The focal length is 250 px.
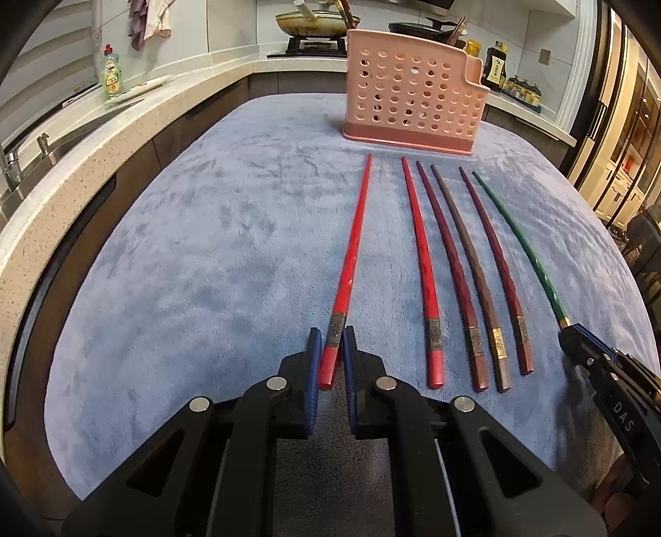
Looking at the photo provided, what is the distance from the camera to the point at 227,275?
15.4 centimetres

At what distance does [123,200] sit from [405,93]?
0.363 metres

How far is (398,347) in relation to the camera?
129 mm

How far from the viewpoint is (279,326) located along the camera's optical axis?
0.441 feet

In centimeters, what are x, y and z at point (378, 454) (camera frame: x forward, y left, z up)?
(9.4, -2.2, -8.7)

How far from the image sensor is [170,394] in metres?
0.104

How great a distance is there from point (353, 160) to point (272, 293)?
173 millimetres

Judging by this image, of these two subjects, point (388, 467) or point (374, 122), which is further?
point (374, 122)

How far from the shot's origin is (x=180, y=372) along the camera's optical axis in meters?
0.112

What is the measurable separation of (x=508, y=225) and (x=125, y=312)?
0.327 m

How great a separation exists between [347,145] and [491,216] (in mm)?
179

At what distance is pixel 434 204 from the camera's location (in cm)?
20.6

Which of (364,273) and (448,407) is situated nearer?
(448,407)

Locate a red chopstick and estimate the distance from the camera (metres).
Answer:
(351,264), 0.161 metres

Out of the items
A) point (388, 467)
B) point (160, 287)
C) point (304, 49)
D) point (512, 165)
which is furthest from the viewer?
point (304, 49)

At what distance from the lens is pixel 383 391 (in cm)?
7.4

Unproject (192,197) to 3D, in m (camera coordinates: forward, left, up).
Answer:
(0.206, 0.130, 0.066)

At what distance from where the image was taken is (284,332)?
0.132 meters
